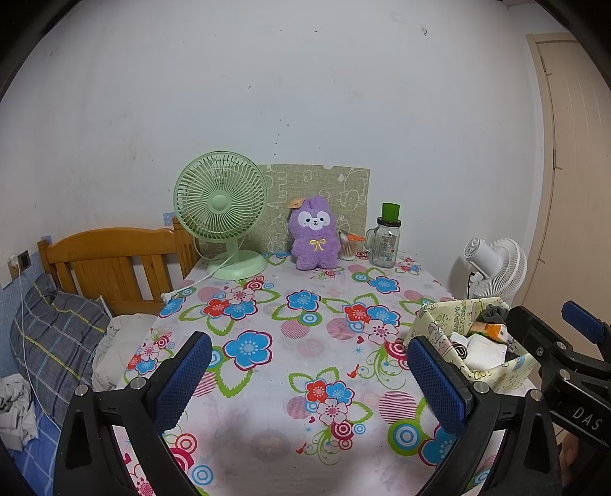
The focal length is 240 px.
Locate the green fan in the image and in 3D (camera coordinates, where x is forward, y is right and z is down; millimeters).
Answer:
[221,210], at (474, -186, -123)

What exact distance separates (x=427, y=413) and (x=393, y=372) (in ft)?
0.30

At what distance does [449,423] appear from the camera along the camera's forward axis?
0.06 metres

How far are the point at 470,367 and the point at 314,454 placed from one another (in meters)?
0.25

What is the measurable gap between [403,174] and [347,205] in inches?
9.07

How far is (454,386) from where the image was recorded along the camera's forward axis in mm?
66

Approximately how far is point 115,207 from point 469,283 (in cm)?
135.1

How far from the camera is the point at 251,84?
1.762 ft

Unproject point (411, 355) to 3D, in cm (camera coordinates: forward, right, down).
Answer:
(10.2, 5.1, 4.3)

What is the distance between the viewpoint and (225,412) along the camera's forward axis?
0.26 m

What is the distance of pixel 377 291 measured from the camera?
0.55 m

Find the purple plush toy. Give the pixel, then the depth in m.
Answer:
(315, 238), 0.638 m

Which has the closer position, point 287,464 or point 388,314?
point 287,464

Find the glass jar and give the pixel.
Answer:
(385,242)

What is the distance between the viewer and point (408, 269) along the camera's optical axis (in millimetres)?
673

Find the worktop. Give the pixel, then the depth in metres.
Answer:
(290, 366), 0.342 metres

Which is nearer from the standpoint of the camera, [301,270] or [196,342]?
[196,342]

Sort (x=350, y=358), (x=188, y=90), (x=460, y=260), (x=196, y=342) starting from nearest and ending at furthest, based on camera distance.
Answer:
1. (x=196, y=342)
2. (x=350, y=358)
3. (x=188, y=90)
4. (x=460, y=260)

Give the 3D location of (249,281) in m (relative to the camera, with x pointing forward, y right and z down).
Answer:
(0.589, -0.149, 0.036)

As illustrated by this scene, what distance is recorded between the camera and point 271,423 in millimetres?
249

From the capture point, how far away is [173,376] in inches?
2.83
